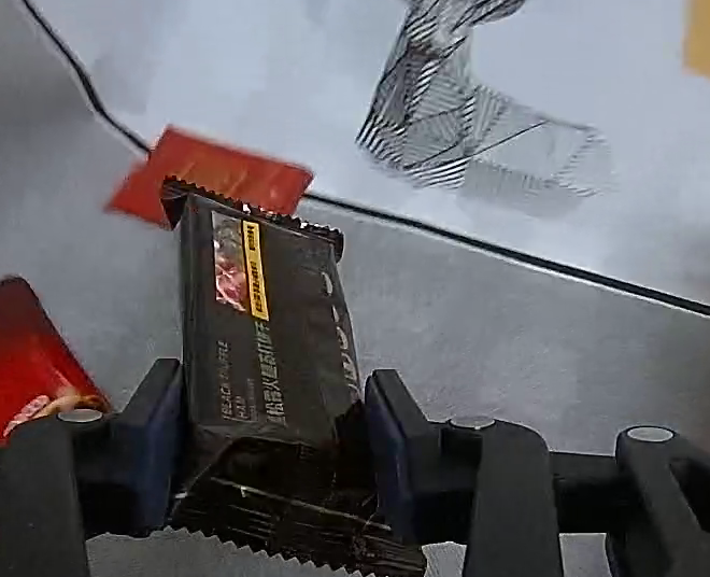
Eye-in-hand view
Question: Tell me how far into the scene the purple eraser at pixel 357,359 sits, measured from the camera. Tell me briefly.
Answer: I can't find the purple eraser in this picture.

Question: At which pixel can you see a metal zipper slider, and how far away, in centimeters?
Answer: There isn't a metal zipper slider in this view.

Question: Distance from camera to the spot at pixel 156,180: does it exceed 20 cm?
Answer: Yes.

Question: Is there a black snack bar in view?
Answer: Yes.

